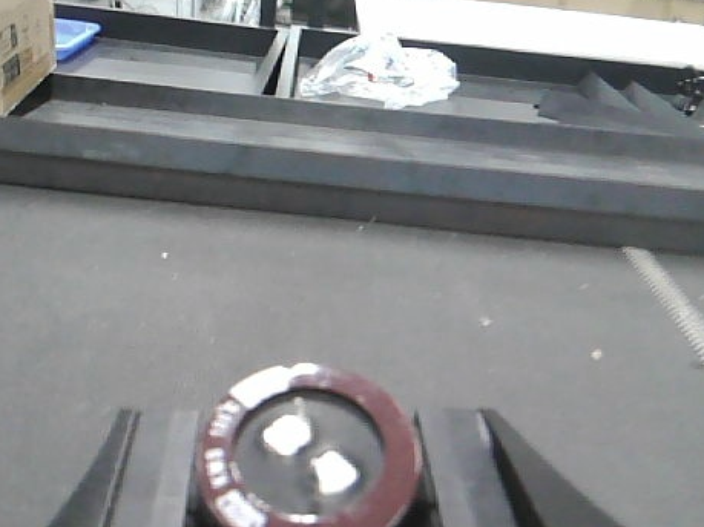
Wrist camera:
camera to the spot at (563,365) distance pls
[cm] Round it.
65 centimetres
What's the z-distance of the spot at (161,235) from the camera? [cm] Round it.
75 centimetres
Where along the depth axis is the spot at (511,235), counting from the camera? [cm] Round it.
85 centimetres
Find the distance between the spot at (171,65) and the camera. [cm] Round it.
161 centimetres
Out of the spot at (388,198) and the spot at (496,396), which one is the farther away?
The spot at (388,198)
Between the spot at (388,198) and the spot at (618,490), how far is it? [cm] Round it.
39 centimetres
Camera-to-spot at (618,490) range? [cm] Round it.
53 centimetres
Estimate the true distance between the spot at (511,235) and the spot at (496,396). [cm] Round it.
29 centimetres
